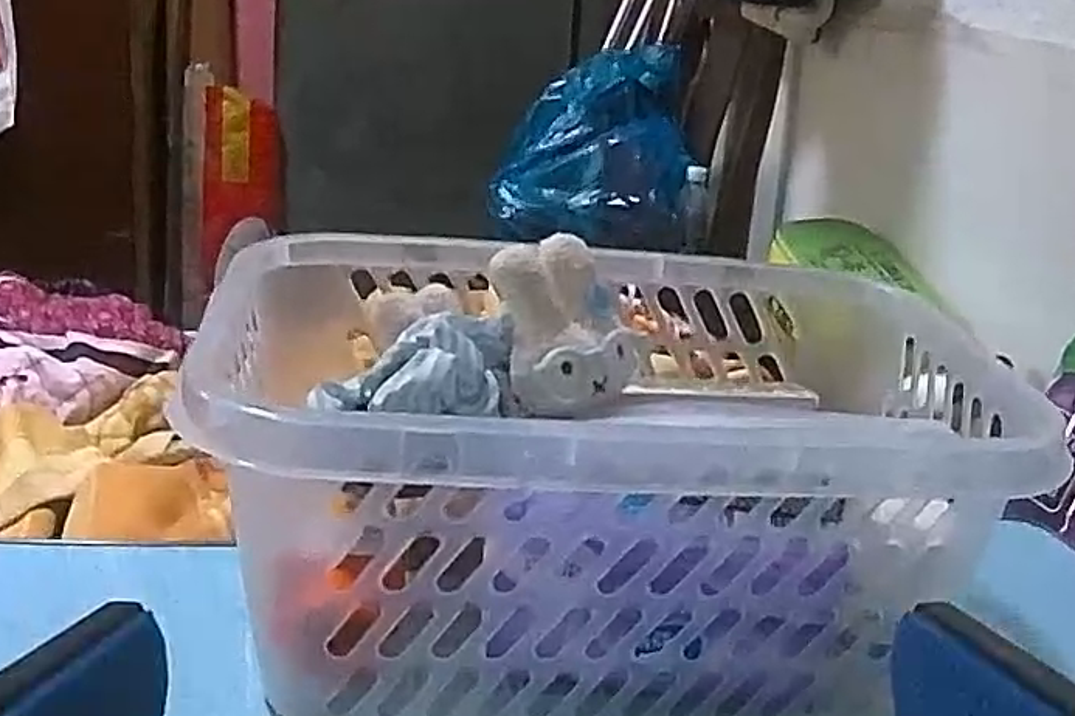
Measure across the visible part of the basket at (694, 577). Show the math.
Actual span ≈ 23.1 cm
Opposite edges: (231, 484), (996, 520)
Span in the image = √((996 - 231)² + (520 - 484)²) = 766 px
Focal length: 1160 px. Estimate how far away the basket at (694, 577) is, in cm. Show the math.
Distance from the camera = focal length · actual span / span in the image = 1160 · 23.1 / 766 = 35.0 cm
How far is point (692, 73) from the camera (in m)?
1.885
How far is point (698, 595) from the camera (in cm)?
34.2
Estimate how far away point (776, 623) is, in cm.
35.0
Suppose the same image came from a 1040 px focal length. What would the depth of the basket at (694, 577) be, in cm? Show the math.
Distance from the camera = focal length · actual span / span in the image = 1040 · 23.1 / 766 = 31.4 cm
